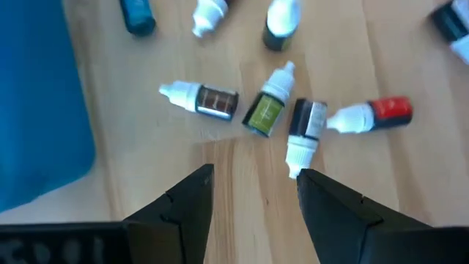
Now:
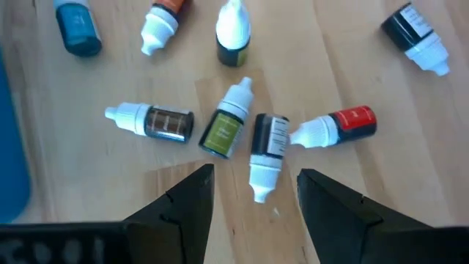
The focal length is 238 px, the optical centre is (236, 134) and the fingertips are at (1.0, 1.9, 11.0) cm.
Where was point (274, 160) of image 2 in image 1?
[310, 141]
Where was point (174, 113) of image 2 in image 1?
[222, 93]
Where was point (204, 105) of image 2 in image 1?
[248, 86]
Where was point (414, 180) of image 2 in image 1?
[442, 169]
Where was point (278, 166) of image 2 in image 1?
[313, 146]
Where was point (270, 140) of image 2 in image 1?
[308, 124]
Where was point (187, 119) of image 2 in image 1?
[234, 100]
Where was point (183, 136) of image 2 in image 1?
[229, 114]
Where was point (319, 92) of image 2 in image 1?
[357, 79]
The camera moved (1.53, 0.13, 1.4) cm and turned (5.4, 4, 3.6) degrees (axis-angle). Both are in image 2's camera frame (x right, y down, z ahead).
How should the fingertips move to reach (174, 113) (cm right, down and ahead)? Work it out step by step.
Same point in image 1: (222, 93)
Lens distortion: small
Without the rotation = (222, 93) rotated by (-5.4, -4, -3.6) degrees = (204, 117)
Parallax in x = 204 - 174 = 30 px
Pixels from centre = 204 - 236 = -32 px
Depth = (focal length · move right - pixels from centre · move ahead) / parallax = (238 · 1.53 - (-32) · 1.4) / 30 = (364.14 - (-44.8)) / 30 = 408.94 / 30 = 13.6 cm
Right of the camera = (x - centre x) · depth / focal length = (174 - 236) · 13.6 / 238 = -3.5 cm
Down from the camera = (y - centre y) · depth / focal length = (113 - 134) · 13.6 / 238 = -1.2 cm
From the fingertips = (right, down, depth) - fingertips = (-3.5, -1.2, 13.6) - (1.0, 1.9, 11.0) = (-4.5, -3.1, 2.6) cm
Would closing now pinch that exact spot? no
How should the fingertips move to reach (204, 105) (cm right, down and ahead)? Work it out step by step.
Same point in image 1: (248, 86)
Lens distortion: small
Without the rotation = (248, 86) rotated by (-5.4, -4, -3.6) degrees = (229, 109)
Parallax in x = 229 - 204 = 25 px
Pixels from centre = 229 - 236 = -7 px
Depth = (focal length · move right - pixels from centre · move ahead) / parallax = (238 · 1.53 - (-7) · 1.4) / 25 = (364.14 - (-9.8)) / 25 = 373.94 / 25 = 15.0 cm
Right of the camera = (x - centre x) · depth / focal length = (204 - 236) · 15.0 / 238 = -2.0 cm
Down from the camera = (y - centre y) · depth / focal length = (105 - 134) · 15.0 / 238 = -1.8 cm
From the fingertips = (right, down, depth) - fingertips = (-2.0, -1.8, 15.0) - (1.0, 1.9, 11.0) = (-3.0, -3.7, 4.0) cm
Would closing now pinch that exact spot? no
